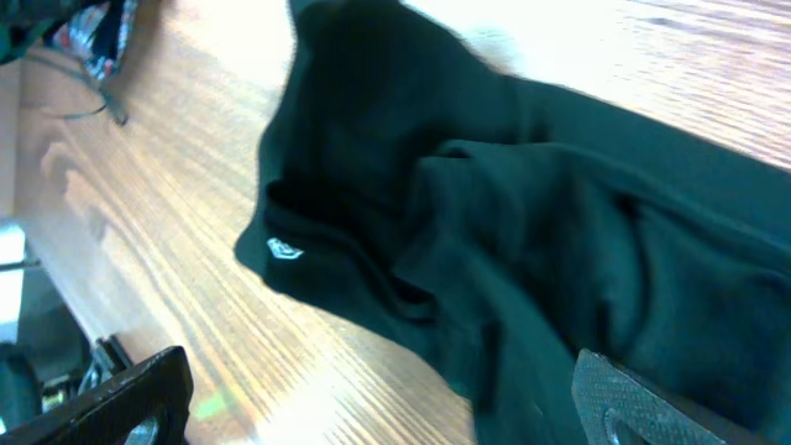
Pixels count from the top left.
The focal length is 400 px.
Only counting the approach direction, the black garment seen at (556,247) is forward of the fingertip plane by 8.1 cm.
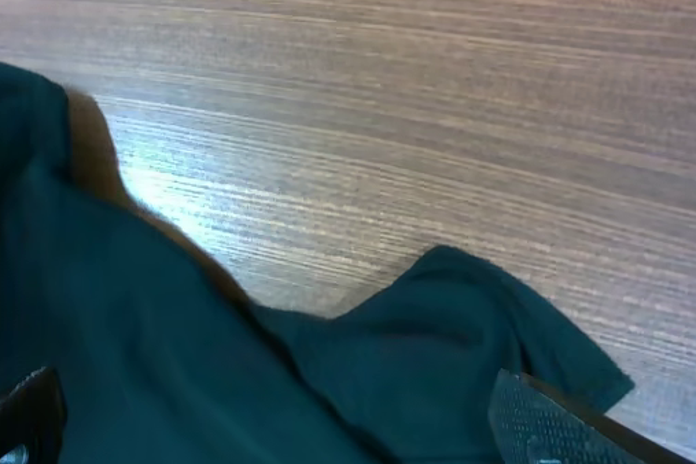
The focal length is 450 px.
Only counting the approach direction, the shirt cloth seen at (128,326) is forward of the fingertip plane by 12.5 cm.
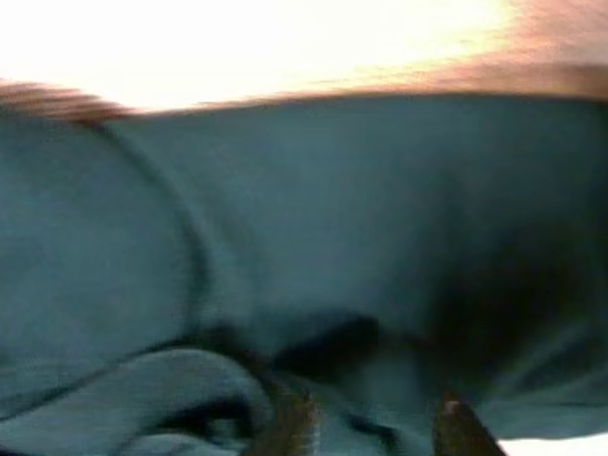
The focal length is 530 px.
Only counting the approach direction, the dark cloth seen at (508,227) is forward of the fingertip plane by 9.1 cm.
